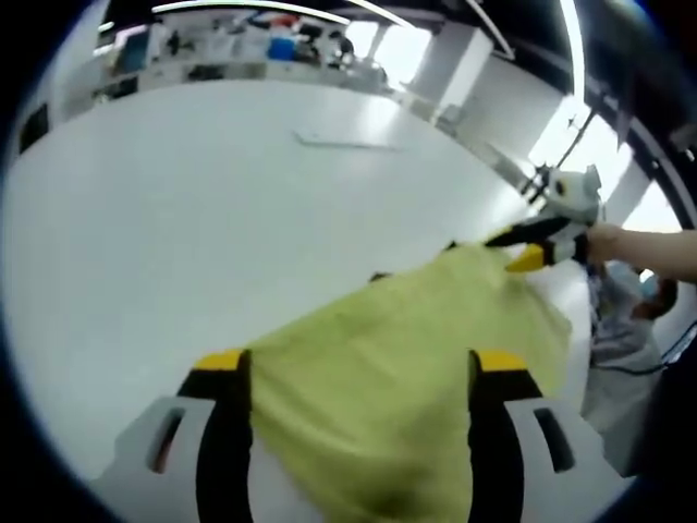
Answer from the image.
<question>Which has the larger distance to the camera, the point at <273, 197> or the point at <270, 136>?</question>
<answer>The point at <270, 136></answer>
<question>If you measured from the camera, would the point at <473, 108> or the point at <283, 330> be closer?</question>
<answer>The point at <283, 330></answer>
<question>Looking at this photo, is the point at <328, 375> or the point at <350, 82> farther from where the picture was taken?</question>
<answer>The point at <350, 82></answer>
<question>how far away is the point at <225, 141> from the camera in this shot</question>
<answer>~25.8cm</answer>
